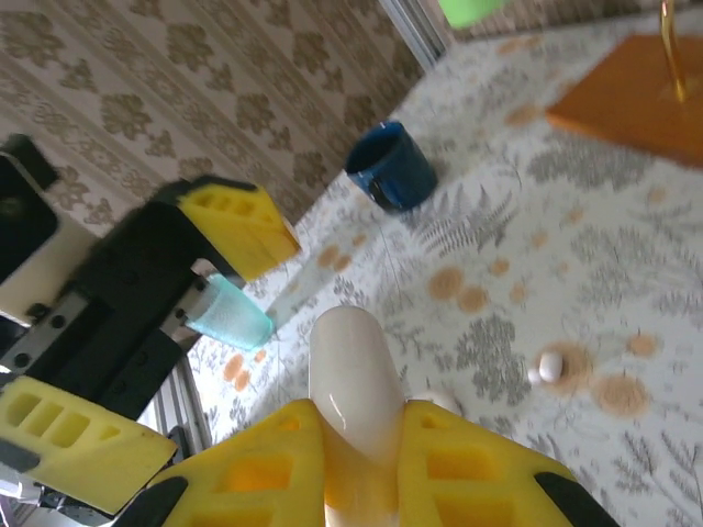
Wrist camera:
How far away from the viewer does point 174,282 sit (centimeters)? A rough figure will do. 22 centimeters.
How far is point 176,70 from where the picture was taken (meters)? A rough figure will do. 0.64 meters.
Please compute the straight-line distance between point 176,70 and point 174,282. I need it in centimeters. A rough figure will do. 55 centimeters.
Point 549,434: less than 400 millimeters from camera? Yes.
